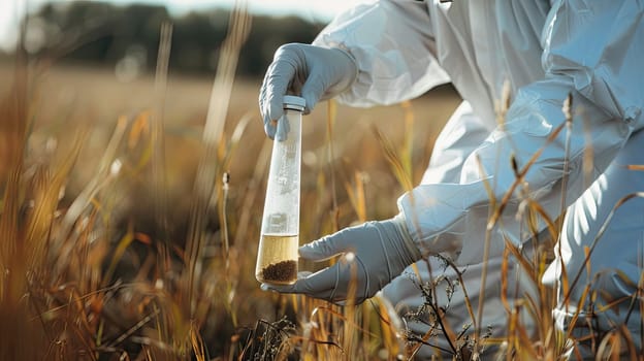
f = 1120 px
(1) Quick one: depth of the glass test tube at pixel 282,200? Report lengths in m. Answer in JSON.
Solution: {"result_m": 1.327}
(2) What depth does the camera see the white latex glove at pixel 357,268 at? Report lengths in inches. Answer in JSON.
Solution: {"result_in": 51.8}
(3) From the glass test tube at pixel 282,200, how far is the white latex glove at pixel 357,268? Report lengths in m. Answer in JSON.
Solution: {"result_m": 0.120}
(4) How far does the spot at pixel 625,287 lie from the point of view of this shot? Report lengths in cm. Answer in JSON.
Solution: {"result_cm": 134.6}
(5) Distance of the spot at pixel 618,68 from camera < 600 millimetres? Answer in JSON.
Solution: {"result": false}
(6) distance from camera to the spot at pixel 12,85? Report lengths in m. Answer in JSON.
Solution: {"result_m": 1.079}
